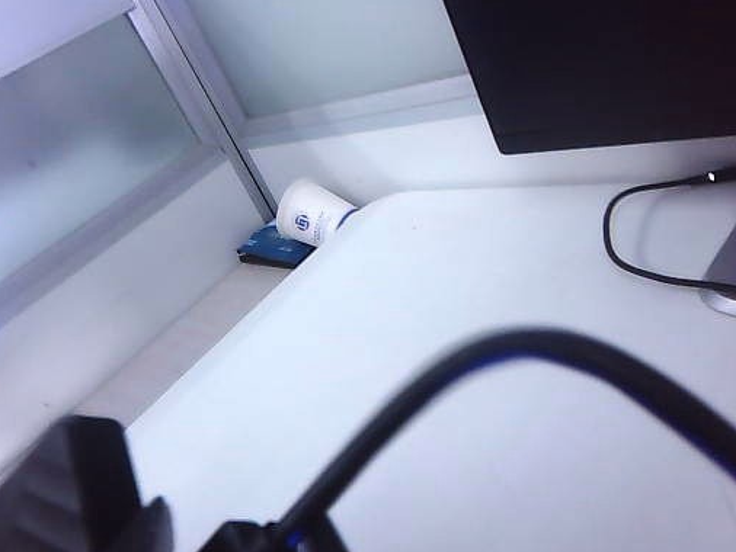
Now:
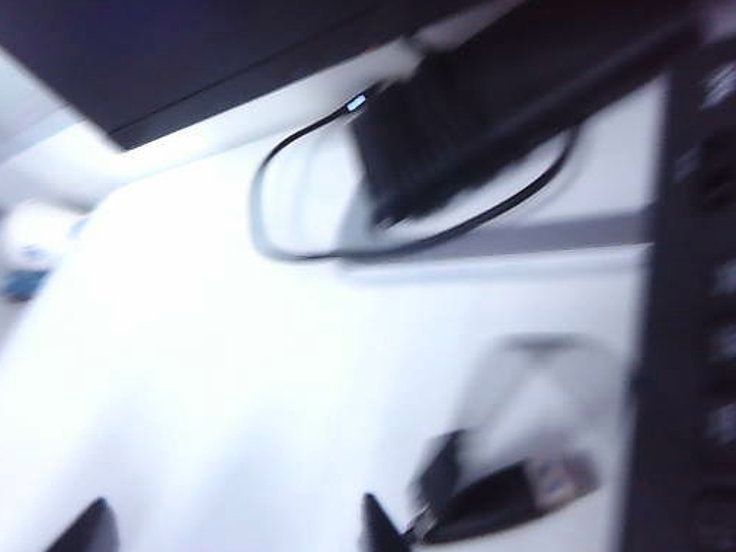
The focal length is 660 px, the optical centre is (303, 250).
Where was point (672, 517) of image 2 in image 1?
out of view
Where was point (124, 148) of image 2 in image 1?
[501, 152]
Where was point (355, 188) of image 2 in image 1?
[717, 241]
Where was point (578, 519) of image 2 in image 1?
out of view
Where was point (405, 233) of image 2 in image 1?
out of view
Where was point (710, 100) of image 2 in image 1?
out of view
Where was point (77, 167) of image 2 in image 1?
[371, 164]
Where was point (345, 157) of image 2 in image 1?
[699, 216]
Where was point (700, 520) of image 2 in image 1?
out of view
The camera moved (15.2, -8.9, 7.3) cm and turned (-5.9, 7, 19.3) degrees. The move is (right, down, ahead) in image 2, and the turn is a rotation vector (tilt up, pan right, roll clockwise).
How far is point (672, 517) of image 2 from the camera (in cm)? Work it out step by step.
Match in image 1: out of view, so can't triangulate
Depth by eye ≈ 14.6 cm
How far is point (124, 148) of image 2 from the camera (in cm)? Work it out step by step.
Match in image 1: (501, 152)
Lens distortion: small
Corrected for the turn = (501, 152) rotated by (5.9, -7, -19.3) degrees = (367, 39)
Disparity in x = 367 - 124 = 243 px
Pixels from centre = 367 - 303 = 64 px
Depth = (focal length × move right - pixels from centre × move ahead) / disparity = (660 × 15.2 - 64 × 7.3) / 243 = (10032 - 467.2) / 243 = 9564.8 / 243 = 39.4 cm
